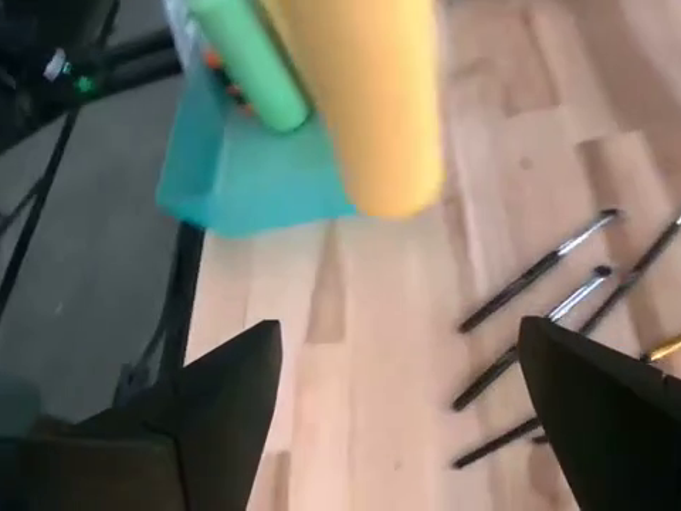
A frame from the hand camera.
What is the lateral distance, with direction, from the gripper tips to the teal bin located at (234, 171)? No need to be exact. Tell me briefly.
It's 137 mm to the left.
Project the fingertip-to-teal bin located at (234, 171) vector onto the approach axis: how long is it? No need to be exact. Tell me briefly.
The teal bin located at (234, 171) is 344 mm ahead.
